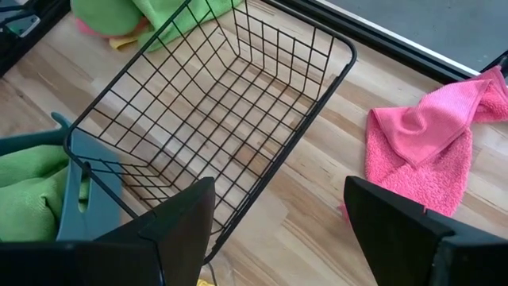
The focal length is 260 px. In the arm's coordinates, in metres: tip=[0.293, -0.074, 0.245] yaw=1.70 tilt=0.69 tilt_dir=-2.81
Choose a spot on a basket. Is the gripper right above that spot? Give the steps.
Basket: pixel (215, 119)
Where the gripper would land: (298, 216)
Offset right in the picture: about -0.122 m
Offset up in the picture: about 0.148 m
Picture right, in the arm's axes = (cos(yaw), sin(yaw)) = (cos(1.70), sin(1.70)) = (-0.129, 0.992)
Picture up, in the arm's axes = (-sin(yaw), cos(yaw)) = (-0.992, -0.129)
Move = offset right * picture right + offset up * picture up = -0.122 * (-0.129, 0.992) + 0.148 * (-0.992, -0.129) = (-0.131, -0.140) m
Goal = tip + move = (0.293, -0.074) + (-0.131, -0.140) = (0.162, -0.214) m
Length of the move = sqrt((-0.131)^2 + (-0.140)^2) = 0.192 m
Lined up (within 0.02 m)? 0.192 >= 0.02, so no
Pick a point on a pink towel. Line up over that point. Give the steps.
Pink towel: pixel (425, 143)
Where the gripper would land: (298, 216)
Offset right in the picture: about 0.168 m
Offset up in the picture: about 0.087 m
Picture right, in the arm's axes = (cos(yaw), sin(yaw)) = (cos(1.70), sin(1.70)) = (-0.129, 0.992)
Picture up, in the arm's axes = (-sin(yaw), cos(yaw)) = (-0.992, -0.129)
Move = offset right * picture right + offset up * picture up = 0.168 * (-0.129, 0.992) + 0.087 * (-0.992, -0.129) = (-0.108, 0.155) m
Goal = tip + move = (0.293, -0.074) + (-0.108, 0.155) = (0.185, 0.081) m
Length of the move = sqrt((-0.108)^2 + 0.155^2) = 0.189 m
Lined up before the move (within 0.02 m)? 0.189 >= 0.02, so no
